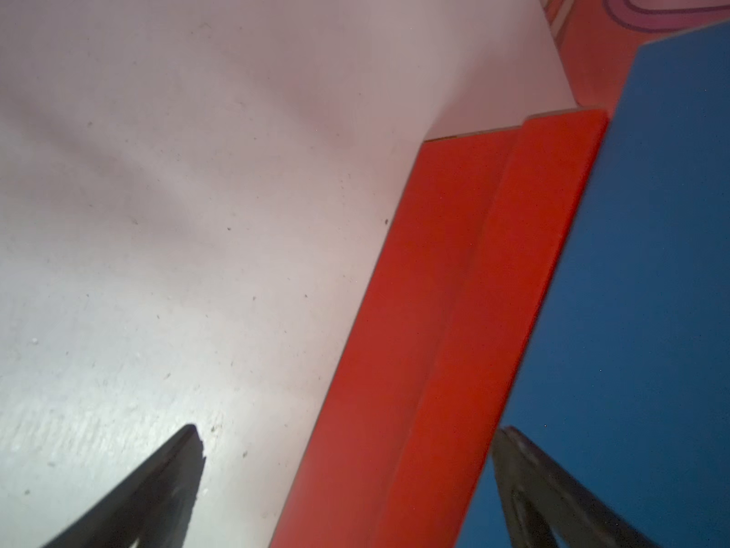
How far away does the spot at pixel (510,479) sit from the point where this was shot? In centimetres, please.
Answer: approximately 9.0 cm
I'd like the distance from the camera to the spot at pixel (333,137). In centimetres, please.
Answer: approximately 19.4 cm
Note to self: check how much farther the spot at pixel (571,92) is from the camera than the spot at pixel (511,303). In centimetres, please.
Answer: approximately 28.8 cm
How far is the spot at pixel (384,65) beyond the spot at pixel (508,411) as seen from the camera? In centimetres, please.
Answer: approximately 6.3 cm
Depth to the spot at pixel (578,330), please. In centimetres, please.
Answer: approximately 14.0 cm
